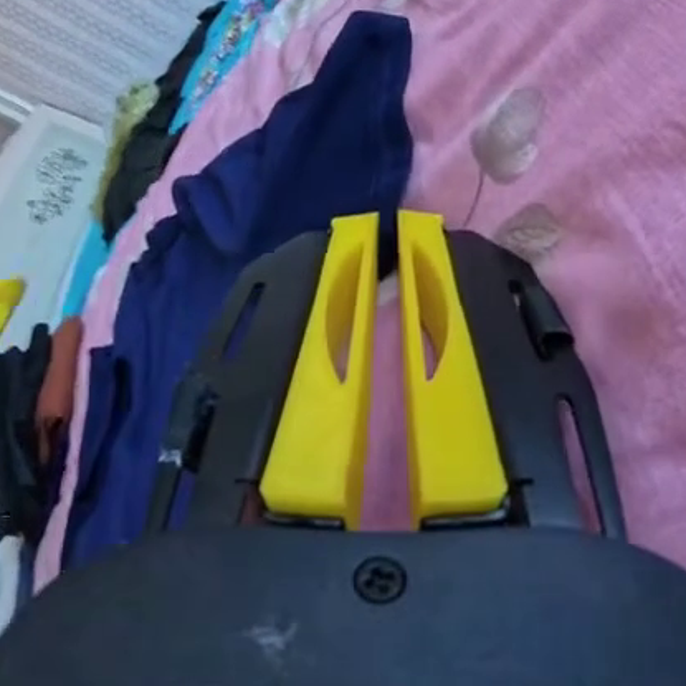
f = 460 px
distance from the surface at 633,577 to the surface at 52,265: 1.774 metres
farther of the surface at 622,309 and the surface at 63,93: The surface at 63,93
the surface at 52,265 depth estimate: 1.451 metres
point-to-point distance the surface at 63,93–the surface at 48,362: 1.552 metres
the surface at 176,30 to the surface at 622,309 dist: 1.921 metres
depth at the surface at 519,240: 0.120 metres
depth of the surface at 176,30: 1.445 metres
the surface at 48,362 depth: 0.755 metres
